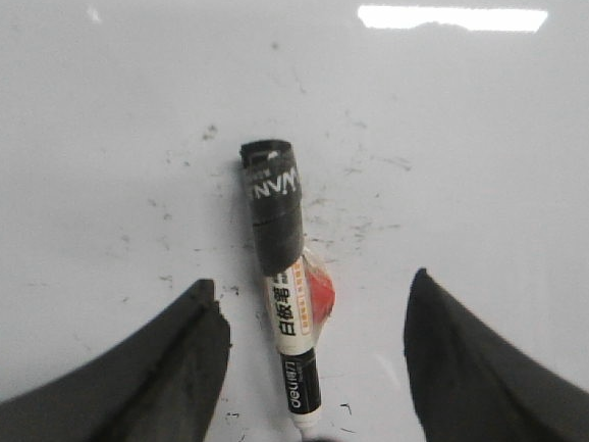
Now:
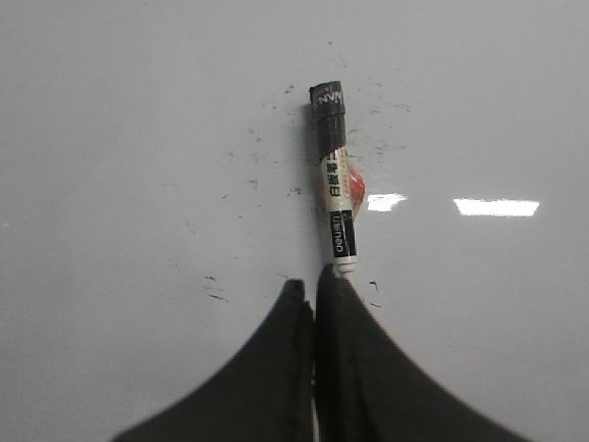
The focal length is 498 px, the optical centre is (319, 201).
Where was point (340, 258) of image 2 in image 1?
[297, 415]
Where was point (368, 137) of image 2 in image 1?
[342, 210]
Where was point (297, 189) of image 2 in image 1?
[233, 288]
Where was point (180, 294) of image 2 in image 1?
hidden
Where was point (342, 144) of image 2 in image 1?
[297, 256]
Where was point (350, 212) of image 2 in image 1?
[310, 353]
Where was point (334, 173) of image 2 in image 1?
[285, 302]
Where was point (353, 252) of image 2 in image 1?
[315, 405]
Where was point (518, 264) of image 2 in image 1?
hidden
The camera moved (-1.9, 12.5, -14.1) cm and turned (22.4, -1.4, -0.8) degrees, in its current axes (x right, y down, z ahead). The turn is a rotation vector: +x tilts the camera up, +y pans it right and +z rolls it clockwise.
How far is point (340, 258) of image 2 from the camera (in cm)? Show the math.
In image 1: (297, 415)
Lens distortion: small
Corrected for the turn = (297, 415) rotated by (-22.4, 1.4, 0.8) degrees = (299, 710)
Shift in y = 710 - 258 = 452 px
Pixels from centre = 710 - 201 = 509 px
Depth = (focal length × move down - pixels from centre × move ahead) / shift = (498 × 12.5 - 509 × (-14.1)) / 452 = (6225 - (-7176.9)) / 452 = 13401.9 / 452 = 29.7 cm
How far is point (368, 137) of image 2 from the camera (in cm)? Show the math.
In image 1: (342, 210)
Lens distortion: small
Corrected for the turn = (342, 210) rotated by (-22.4, 1.4, 0.8) degrees = (355, 418)
Shift in y = 418 - 137 = 281 px
Pixels from centre = 418 - 201 = 217 px
Depth = (focal length × move down - pixels from centre × move ahead) / shift = (498 × 12.5 - 217 × (-14.1)) / 281 = (6225 - (-3059.7)) / 281 = 9284.7 / 281 = 33.0 cm
